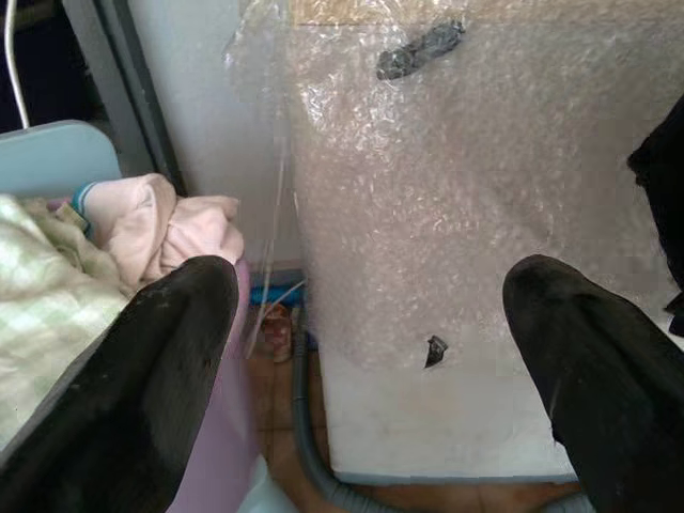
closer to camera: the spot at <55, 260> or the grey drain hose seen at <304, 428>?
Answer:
The spot at <55, 260>
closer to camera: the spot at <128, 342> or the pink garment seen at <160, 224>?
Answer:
The spot at <128, 342>
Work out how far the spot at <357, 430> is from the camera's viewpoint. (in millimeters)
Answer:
623mm
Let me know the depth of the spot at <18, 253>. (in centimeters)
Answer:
30.0cm
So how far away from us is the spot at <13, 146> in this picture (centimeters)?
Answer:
43.0cm
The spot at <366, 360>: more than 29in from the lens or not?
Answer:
No
